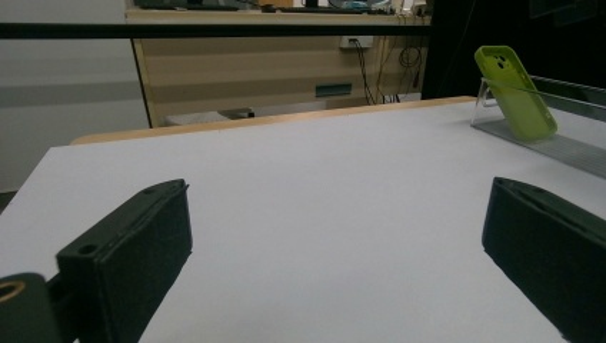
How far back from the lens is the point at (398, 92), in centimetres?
Close to 178.6cm.

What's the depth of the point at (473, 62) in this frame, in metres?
I'd say 1.429m.

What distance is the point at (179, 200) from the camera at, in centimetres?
Estimated at 8.7cm.

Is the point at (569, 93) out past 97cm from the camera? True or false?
false

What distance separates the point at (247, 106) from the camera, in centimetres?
Looks like 152.6cm.

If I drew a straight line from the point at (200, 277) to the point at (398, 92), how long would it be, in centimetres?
178.2cm or so.

